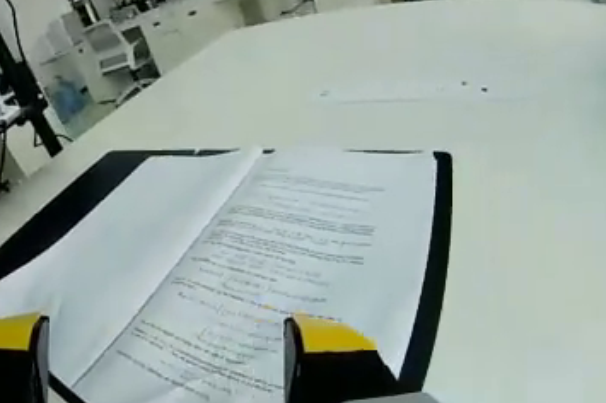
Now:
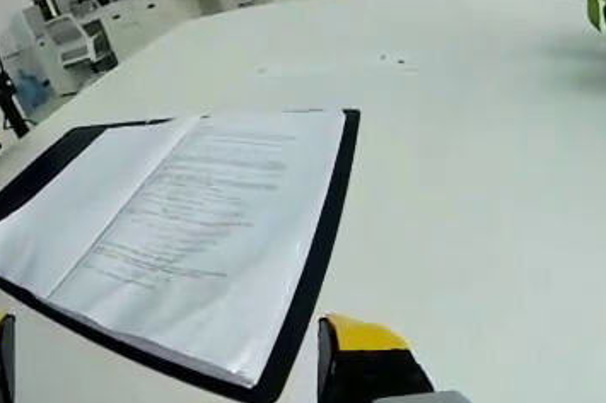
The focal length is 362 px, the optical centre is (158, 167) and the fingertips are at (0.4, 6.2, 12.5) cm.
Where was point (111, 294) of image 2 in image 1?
[154, 400]
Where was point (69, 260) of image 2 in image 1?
[100, 340]
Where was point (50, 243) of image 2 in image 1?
[79, 307]
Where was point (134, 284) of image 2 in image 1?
[183, 389]
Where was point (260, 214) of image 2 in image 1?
[346, 299]
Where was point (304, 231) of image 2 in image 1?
[402, 322]
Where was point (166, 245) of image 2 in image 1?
[226, 336]
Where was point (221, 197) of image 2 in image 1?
[295, 271]
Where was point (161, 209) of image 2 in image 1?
[219, 282]
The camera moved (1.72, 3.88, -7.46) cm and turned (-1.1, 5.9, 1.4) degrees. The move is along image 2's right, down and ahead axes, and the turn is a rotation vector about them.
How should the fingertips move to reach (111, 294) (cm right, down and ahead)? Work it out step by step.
Match in image 1: (154, 400)
Lens distortion: too large to triangulate
Estimated depth ≈ 26.0 cm
Right of the camera ≈ -3.6 cm
Down from the camera ≈ 9.6 cm
From the fingertips = (right, down, depth) - fingertips = (-3.6, 9.6, 26.0) - (0.4, 6.2, 12.5) = (-4.0, 3.4, 13.5) cm
Between the fingers? no
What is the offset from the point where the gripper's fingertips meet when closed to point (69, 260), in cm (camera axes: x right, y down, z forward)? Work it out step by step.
Match in image 1: (100, 340)
Lens distortion: too large to triangulate
Estimated depth ≈ 31.5 cm
Right of the camera ≈ -8.2 cm
Down from the camera ≈ 8.5 cm
From the fingertips = (right, down, depth) - fingertips = (-8.2, 8.5, 31.5) - (0.4, 6.2, 12.5) = (-8.6, 2.3, 19.0) cm
Between the fingers? no
